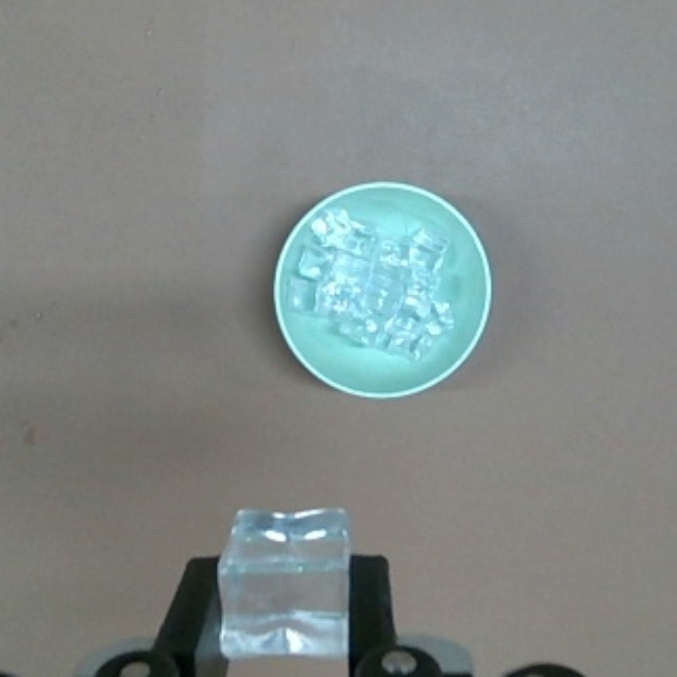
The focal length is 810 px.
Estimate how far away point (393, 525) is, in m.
0.579
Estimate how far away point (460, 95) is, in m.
0.540
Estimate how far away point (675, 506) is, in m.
0.586
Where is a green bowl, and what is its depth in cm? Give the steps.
Position in the image: (360, 370)
Edge pixels: (382, 182), (382, 398)
Apparent size = 398 - 182 = 216 px
Real size: about 13.8 cm
Distance from the camera = focal length * real size / apparent size = 810 * 13.8 / 216 = 51.8 cm
